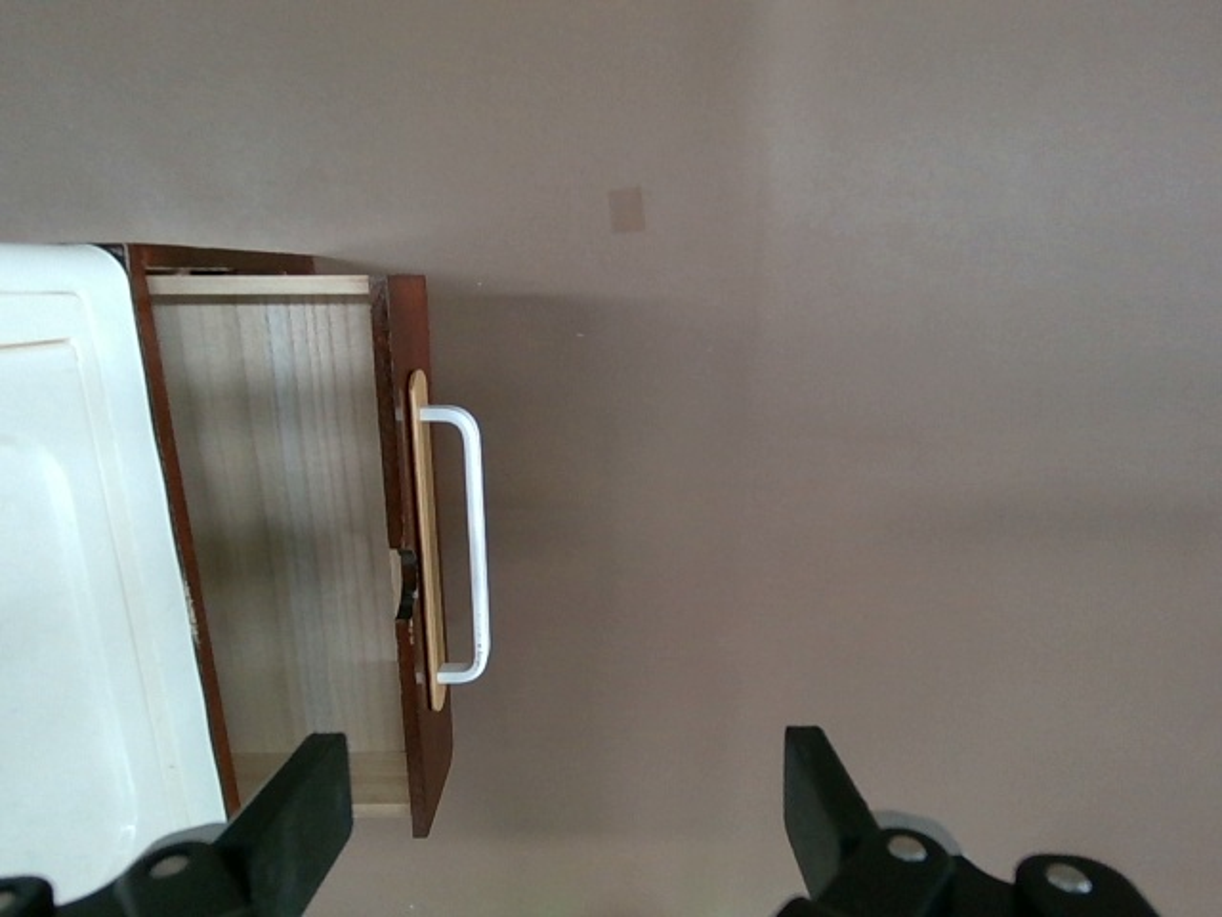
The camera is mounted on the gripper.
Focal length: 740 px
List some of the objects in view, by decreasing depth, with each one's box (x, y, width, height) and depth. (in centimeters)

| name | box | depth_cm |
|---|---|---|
| brown wooden drawer cabinet | [111, 245, 342, 592] | 42.0 |
| white plastic tray | [0, 246, 223, 654] | 32.3 |

